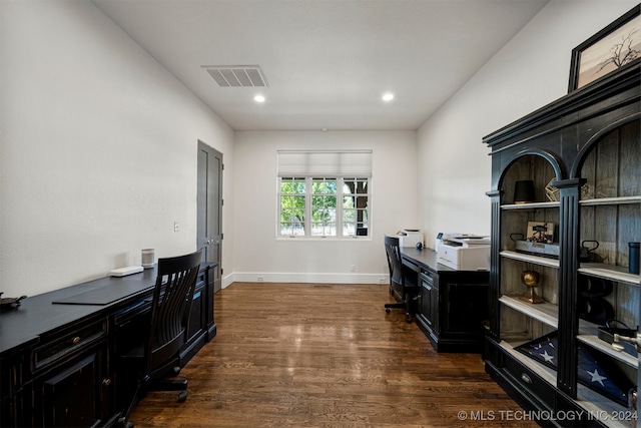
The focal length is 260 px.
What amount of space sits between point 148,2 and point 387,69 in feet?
7.54

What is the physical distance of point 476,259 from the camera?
2609 mm

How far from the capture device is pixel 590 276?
4.91ft

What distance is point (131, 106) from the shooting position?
246 centimetres

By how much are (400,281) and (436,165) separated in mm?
1997

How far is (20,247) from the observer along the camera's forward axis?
160 centimetres

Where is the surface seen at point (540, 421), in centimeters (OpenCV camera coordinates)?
(142, 134, 168)

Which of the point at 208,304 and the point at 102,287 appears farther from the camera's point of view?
the point at 208,304

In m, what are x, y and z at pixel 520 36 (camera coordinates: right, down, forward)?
(1.79, -1.59, 2.32)

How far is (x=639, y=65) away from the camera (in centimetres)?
112

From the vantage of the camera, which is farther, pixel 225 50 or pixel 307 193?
pixel 307 193

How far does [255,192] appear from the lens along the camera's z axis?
512 centimetres

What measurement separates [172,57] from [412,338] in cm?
401

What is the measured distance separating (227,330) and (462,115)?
12.9ft

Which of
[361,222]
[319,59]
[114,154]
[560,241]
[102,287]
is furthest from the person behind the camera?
[361,222]

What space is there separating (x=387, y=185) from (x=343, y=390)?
3754mm

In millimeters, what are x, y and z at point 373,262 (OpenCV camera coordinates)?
(1025, 938, 5059)

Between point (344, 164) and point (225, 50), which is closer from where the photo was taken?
point (225, 50)

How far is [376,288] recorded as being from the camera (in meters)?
4.78

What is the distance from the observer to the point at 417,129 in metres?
4.98

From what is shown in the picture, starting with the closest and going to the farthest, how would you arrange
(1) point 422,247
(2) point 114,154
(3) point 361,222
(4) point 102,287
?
(4) point 102,287, (2) point 114,154, (1) point 422,247, (3) point 361,222

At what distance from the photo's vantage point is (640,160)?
1414 mm

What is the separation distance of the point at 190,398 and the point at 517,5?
3.94m
